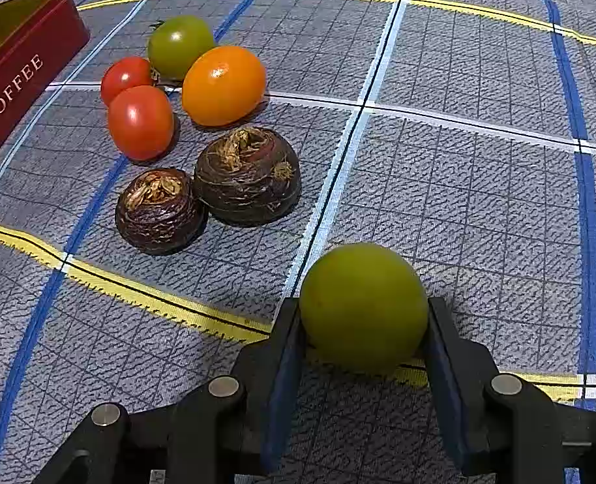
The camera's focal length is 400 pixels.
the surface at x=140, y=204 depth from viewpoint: 14 cm.
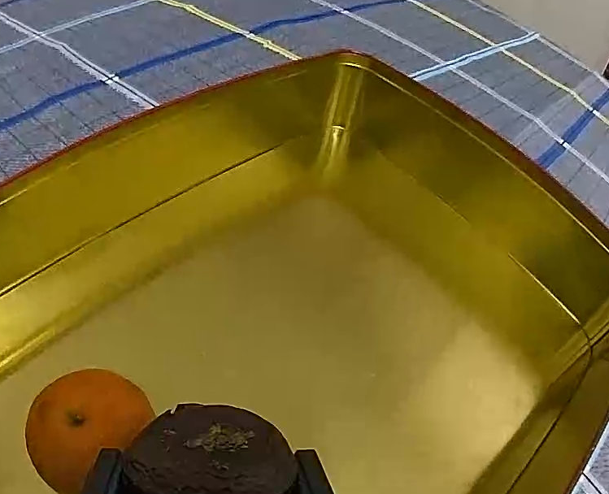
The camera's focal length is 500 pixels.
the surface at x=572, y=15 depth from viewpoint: 74 cm.
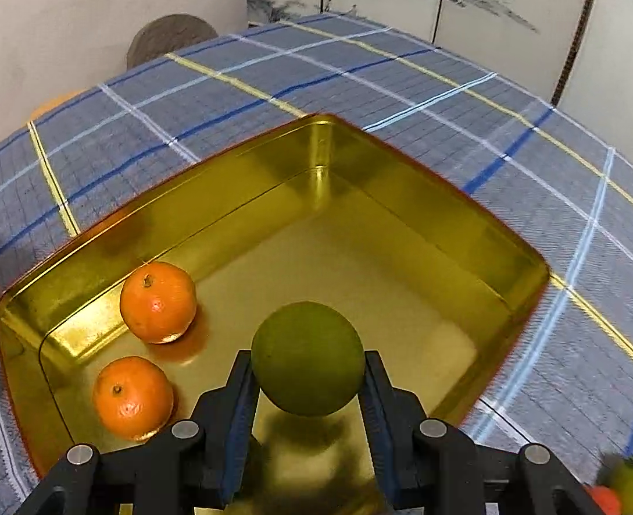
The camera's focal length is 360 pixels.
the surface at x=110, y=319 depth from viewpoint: 18 cm.
